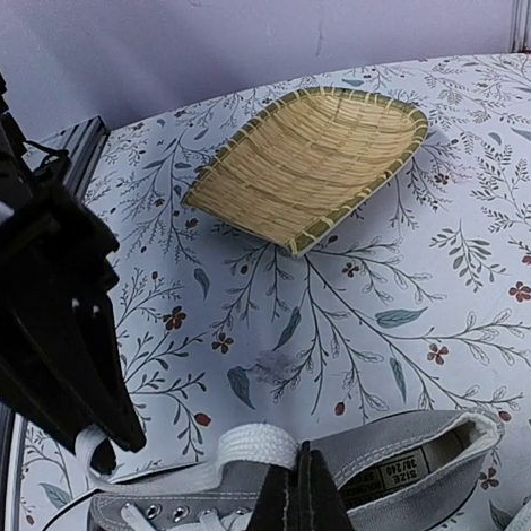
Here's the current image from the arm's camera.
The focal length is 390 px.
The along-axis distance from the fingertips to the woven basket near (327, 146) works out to 0.31 meters.
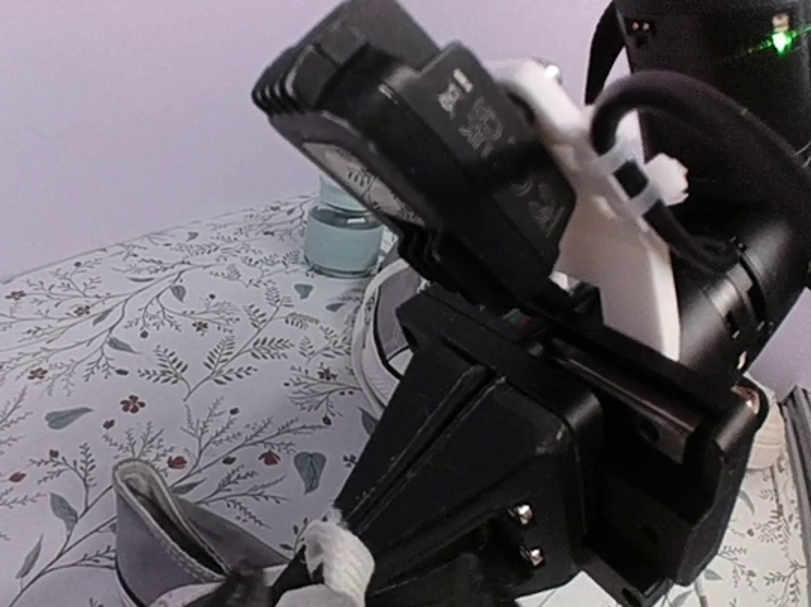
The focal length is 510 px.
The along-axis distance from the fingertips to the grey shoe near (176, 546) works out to 0.05 meters.
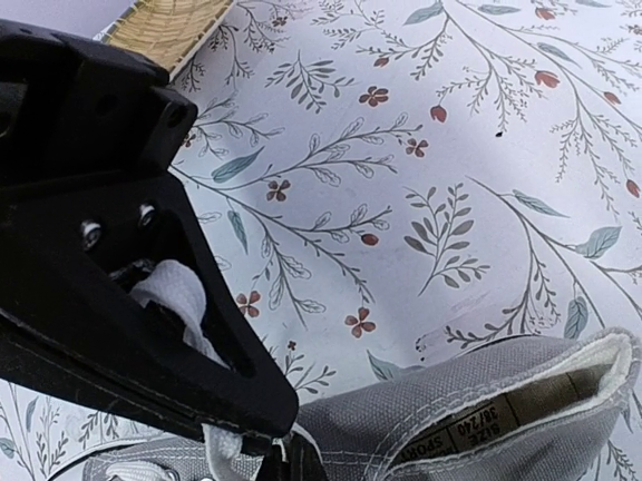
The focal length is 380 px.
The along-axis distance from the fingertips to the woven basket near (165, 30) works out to 0.31 meters.
